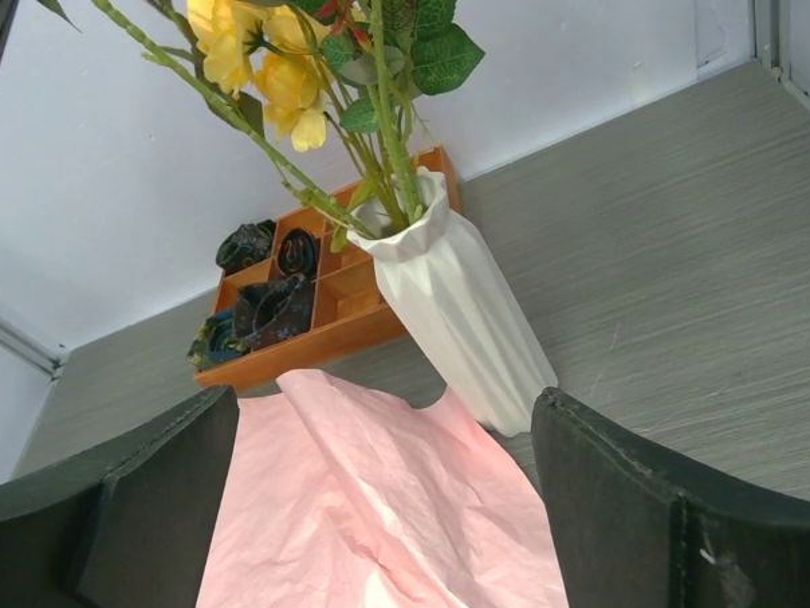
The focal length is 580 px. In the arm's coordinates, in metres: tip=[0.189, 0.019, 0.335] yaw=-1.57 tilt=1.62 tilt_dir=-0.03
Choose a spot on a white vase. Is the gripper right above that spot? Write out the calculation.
White vase: at (439, 278)
Spot straight below the gripper: below the image
Error right in the image ~ -0.028 m
Error up in the image ~ 0.185 m
Image right, in the arm's axes = (cos(yaw), sin(yaw)) = (cos(-1.57), sin(-1.57)) = (0.001, -1.000)
Image up, in the arm's axes = (-sin(yaw), cos(yaw)) = (1.000, 0.001)
Move = error right * image right + error up * image up = -0.028 * (0.001, -1.000) + 0.185 * (1.000, 0.001) = (0.185, 0.028) m
Target = tip + move = (0.189, 0.019) + (0.185, 0.028) = (0.374, 0.047) m
Distance to move = sqrt(0.185**2 + 0.028**2) = 0.187 m
Lined up (within 0.02 m)? 0.187 >= 0.02, so no
